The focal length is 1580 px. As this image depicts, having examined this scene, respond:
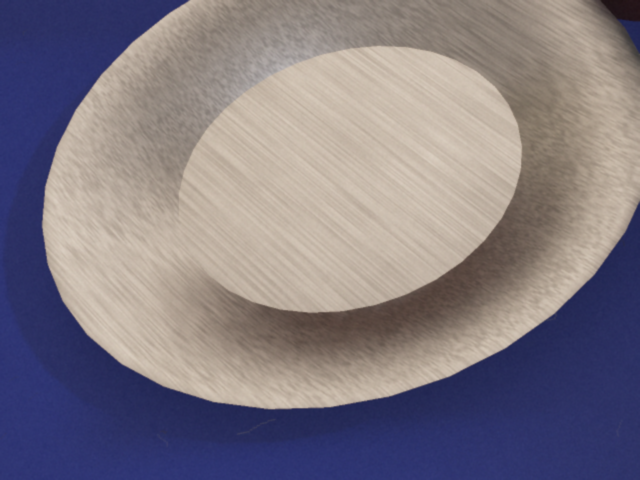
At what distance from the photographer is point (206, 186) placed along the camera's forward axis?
584 millimetres

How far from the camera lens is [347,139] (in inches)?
22.92

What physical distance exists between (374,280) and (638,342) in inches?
3.61

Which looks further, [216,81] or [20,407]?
[216,81]

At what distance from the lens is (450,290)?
522 mm

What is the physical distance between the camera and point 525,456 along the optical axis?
484mm

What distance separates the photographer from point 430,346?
1.645 feet

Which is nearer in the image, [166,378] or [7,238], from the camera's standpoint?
[166,378]

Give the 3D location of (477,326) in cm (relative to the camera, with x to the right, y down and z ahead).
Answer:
(5.0, 2.7, 50.2)

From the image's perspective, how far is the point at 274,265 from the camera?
552 mm

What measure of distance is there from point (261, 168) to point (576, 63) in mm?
120

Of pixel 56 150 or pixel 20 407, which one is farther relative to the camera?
pixel 56 150

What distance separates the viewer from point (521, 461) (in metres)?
0.48

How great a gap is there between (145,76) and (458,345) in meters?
0.19

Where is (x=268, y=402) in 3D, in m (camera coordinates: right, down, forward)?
(-0.016, 0.051, 0.498)

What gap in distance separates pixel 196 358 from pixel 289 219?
2.76 inches

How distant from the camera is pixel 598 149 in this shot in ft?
1.77
